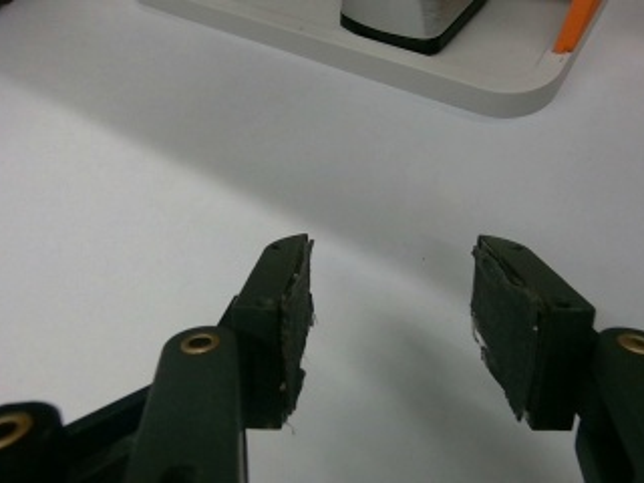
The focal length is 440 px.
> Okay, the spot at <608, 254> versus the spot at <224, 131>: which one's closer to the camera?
spot at <608, 254>
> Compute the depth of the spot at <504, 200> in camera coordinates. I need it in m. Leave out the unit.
0.144
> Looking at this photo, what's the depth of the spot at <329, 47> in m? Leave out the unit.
0.188
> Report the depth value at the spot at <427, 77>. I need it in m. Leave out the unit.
0.168
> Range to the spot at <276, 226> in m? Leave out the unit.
0.156
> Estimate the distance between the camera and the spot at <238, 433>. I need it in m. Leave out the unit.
0.054
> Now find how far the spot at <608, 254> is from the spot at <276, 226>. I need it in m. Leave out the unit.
0.108
